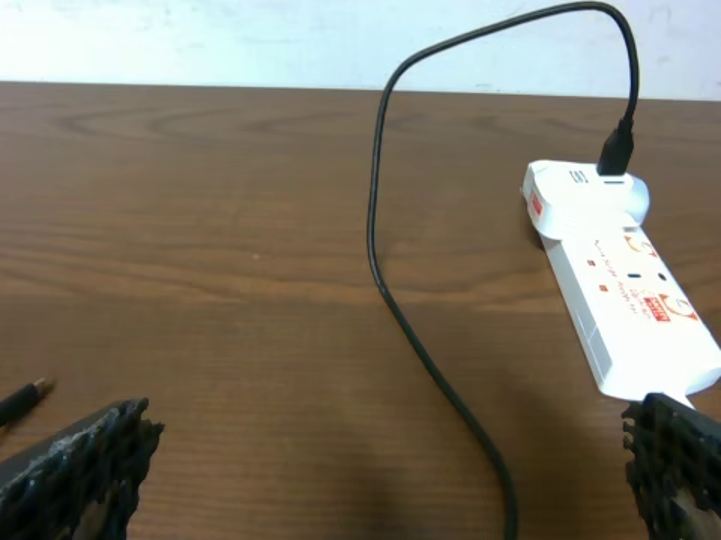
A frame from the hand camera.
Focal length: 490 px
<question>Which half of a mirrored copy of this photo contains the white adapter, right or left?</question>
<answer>left</answer>
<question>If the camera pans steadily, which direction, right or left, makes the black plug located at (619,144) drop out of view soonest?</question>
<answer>left</answer>
